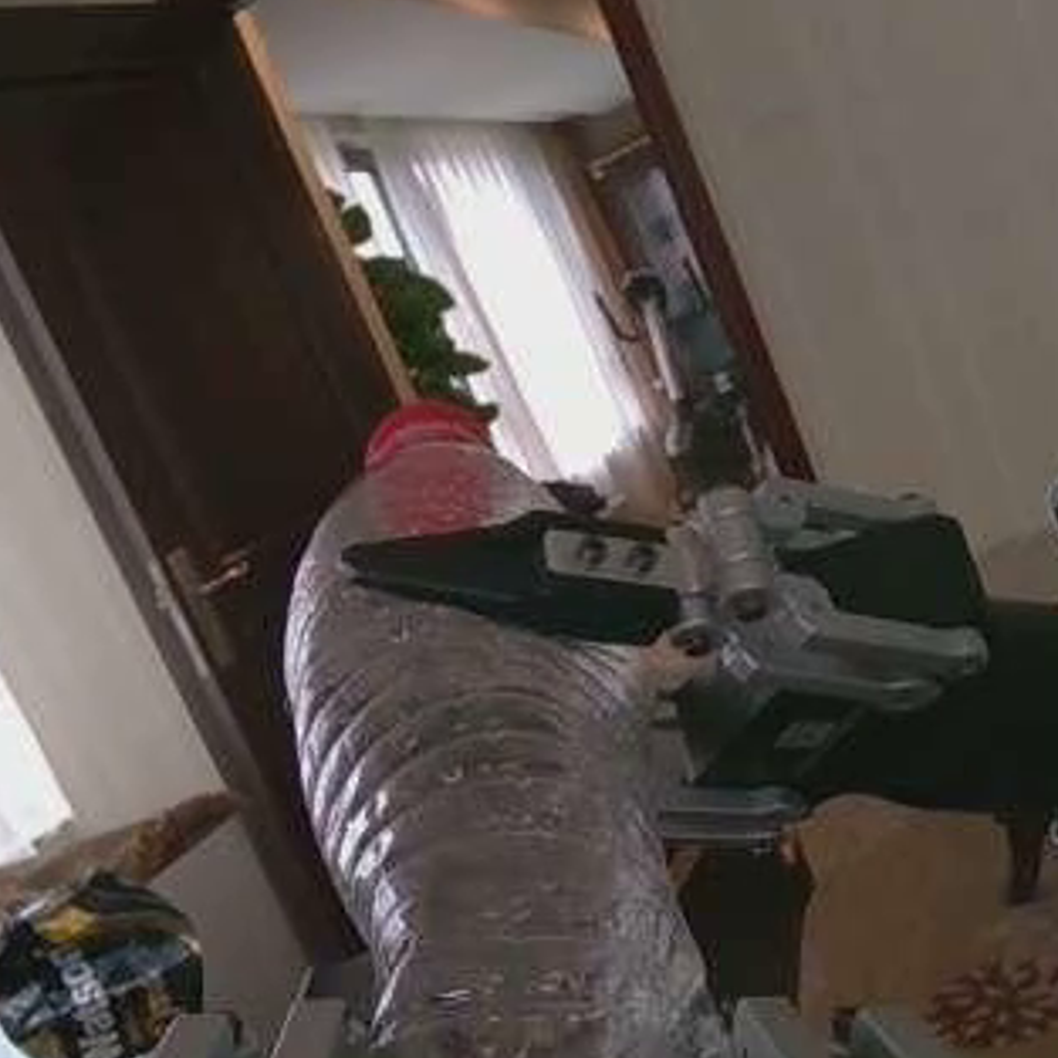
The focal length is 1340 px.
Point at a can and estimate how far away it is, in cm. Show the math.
Pixel: (99, 978)
Opposite edges: (18, 1046), (167, 903)
Span in pixels = √((167 − 18)² + (1046 − 903)²) = 207 px
Physical span ≈ 9.7 cm
Distance from the camera = focal length × physical span ÷ span in pixels = 1340 × 9.7 ÷ 207 = 62.8 cm
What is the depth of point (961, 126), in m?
2.222
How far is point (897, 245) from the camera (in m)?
2.333
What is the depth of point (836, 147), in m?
2.312
